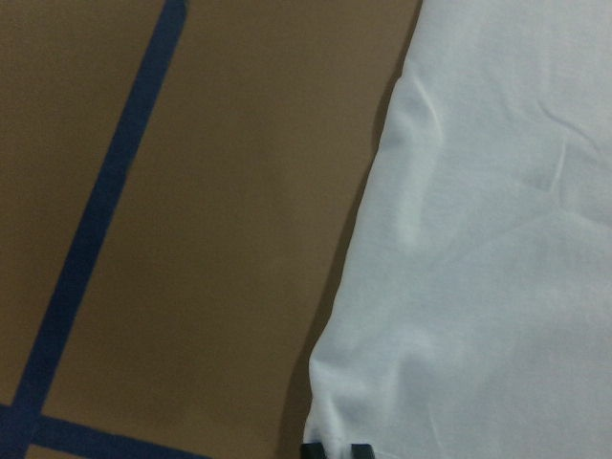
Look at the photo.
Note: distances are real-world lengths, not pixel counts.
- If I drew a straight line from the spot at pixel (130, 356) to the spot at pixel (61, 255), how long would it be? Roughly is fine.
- It's about 4 cm.
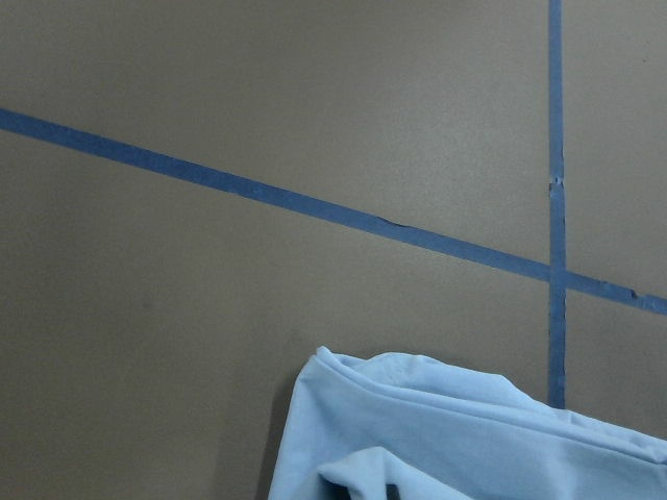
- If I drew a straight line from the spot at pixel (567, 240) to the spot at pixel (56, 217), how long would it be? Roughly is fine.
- It's about 26 cm.
